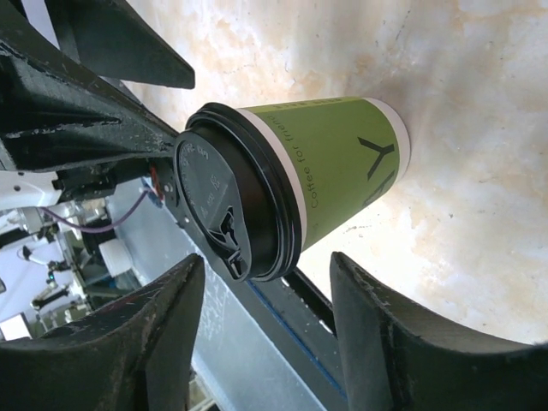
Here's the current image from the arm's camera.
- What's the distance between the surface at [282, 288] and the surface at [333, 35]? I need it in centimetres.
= 26.6
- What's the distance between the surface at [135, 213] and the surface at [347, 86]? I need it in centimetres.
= 64.4
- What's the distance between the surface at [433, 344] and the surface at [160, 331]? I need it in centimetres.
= 5.8
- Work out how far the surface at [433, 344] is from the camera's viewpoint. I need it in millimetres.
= 61
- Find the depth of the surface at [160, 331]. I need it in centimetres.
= 8.5
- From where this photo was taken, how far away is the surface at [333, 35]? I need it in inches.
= 9.3
